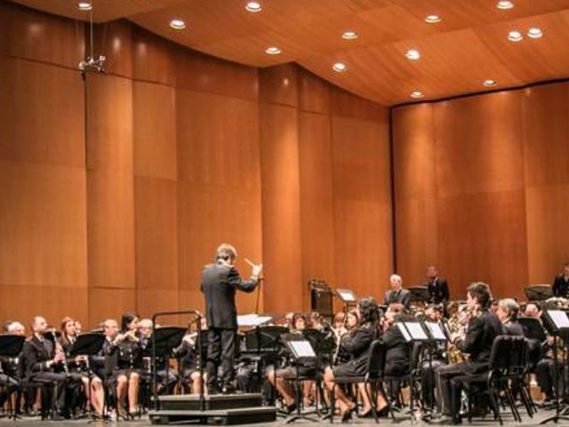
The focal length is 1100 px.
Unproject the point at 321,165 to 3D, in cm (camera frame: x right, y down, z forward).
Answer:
(75, -99, 2252)

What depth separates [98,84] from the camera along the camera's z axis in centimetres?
1825

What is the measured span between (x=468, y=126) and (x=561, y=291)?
465 cm

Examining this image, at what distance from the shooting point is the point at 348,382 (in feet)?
39.6

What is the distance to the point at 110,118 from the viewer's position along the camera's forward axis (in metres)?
18.4

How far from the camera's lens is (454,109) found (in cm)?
2352

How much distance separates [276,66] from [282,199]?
104 inches

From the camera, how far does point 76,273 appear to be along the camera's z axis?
57.6ft

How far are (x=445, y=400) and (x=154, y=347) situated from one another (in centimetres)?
326

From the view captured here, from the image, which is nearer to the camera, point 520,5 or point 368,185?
point 520,5

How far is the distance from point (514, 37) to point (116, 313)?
27.9ft

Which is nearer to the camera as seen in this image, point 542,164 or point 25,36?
point 25,36

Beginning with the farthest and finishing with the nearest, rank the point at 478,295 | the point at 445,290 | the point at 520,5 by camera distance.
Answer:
the point at 445,290 > the point at 520,5 > the point at 478,295

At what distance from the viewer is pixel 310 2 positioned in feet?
56.9

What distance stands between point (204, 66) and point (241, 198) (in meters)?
2.54

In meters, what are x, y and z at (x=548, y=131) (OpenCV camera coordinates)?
(5.38, -1.67, 22.22)

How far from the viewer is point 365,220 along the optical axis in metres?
23.4

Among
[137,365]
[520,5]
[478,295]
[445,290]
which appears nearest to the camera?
[478,295]

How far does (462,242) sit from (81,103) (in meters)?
9.15

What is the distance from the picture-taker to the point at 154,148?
19081mm

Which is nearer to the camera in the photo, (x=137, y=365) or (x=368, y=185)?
(x=137, y=365)

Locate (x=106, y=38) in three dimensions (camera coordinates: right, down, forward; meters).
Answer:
(-2.98, -2.93, 18.41)

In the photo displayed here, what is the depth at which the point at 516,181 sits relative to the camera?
22610mm
